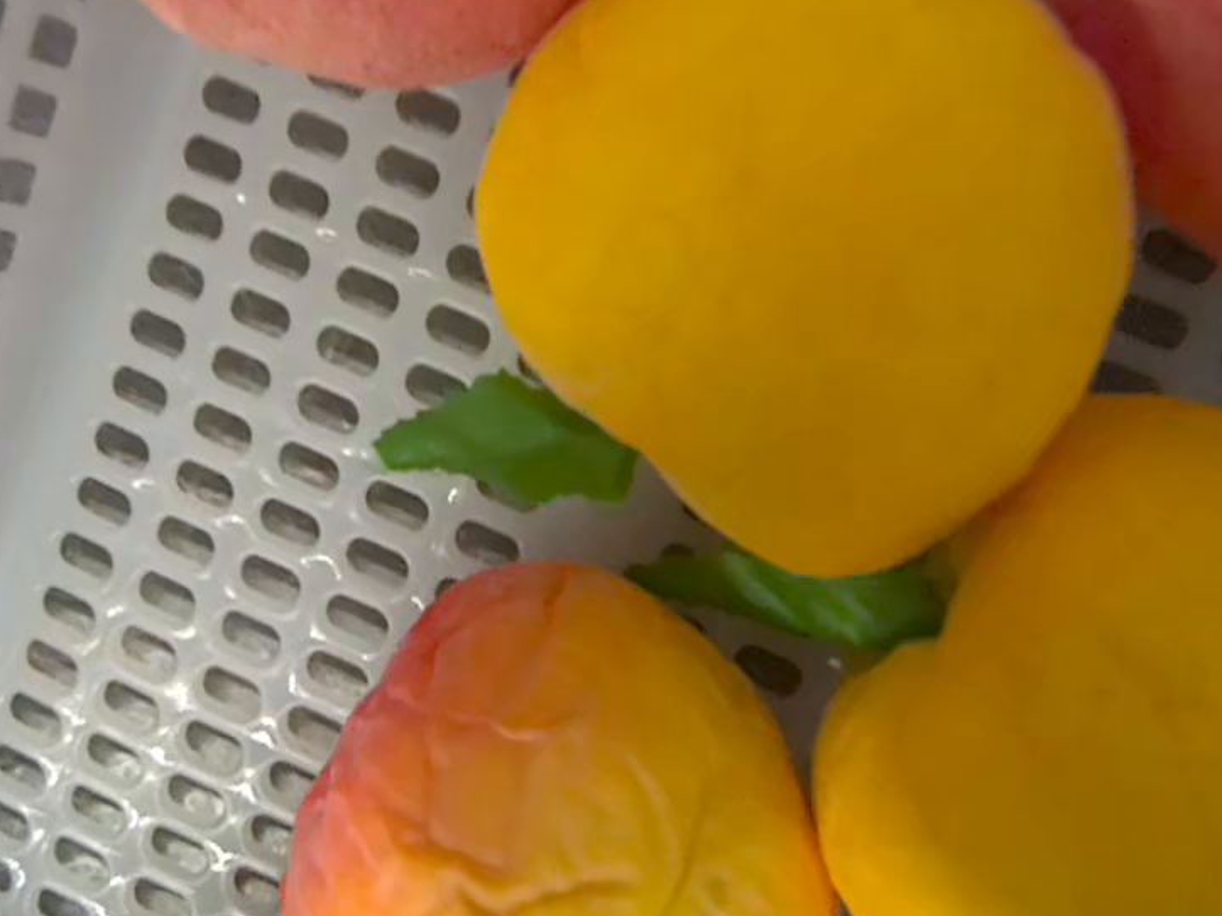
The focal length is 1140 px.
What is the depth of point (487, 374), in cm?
18.2
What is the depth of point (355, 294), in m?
0.188
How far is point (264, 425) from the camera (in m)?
0.187
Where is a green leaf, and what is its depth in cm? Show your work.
Pixel: (502, 436)
Edge pixels: (420, 413), (632, 473)
Apparent size = sqrt((632 - 420)^2 + (473 - 413)^2) = 220 px
True size: about 3.2 cm
Depth = focal length * true size / apparent size = 1140 * 3.2 / 220 = 16.6 cm
